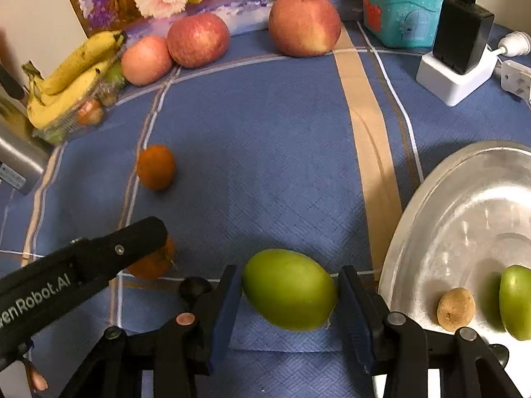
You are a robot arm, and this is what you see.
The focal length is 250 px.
The green fruit at [289, 289] narrower than 0.1 metres?
a. No
b. Yes
b

Which side of the image would the teal box at [401, 10] move toward on its way to the green fruit at [289, 289], the left or the right?
a. right
b. left
b

To get to the silver plate at [473, 188], must the green fruit at [289, 289] move right or left in the picture?
a. right
b. left
a

Would a robot that picked up the green fruit at [289, 289] and carried it to the teal box at [401, 10] need to move it farther from the camera or closer to the camera?
a. closer
b. farther
b

In this image, would the held orange at [153, 264] be right or left of the teal box at [401, 10]?
a. right
b. left
b

